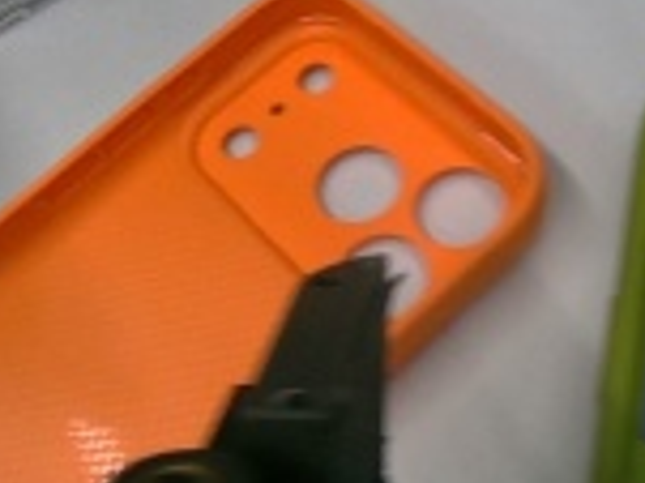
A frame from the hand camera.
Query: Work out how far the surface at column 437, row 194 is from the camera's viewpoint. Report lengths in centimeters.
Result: 17.7
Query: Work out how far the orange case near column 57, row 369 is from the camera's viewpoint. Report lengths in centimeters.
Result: 18.1
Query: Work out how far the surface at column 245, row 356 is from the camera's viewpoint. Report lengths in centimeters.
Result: 17.1
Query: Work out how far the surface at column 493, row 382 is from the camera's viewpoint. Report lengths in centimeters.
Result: 15.8
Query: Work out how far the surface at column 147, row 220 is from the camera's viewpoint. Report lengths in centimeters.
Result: 19.0
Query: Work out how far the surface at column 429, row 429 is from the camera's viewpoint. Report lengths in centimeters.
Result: 15.8
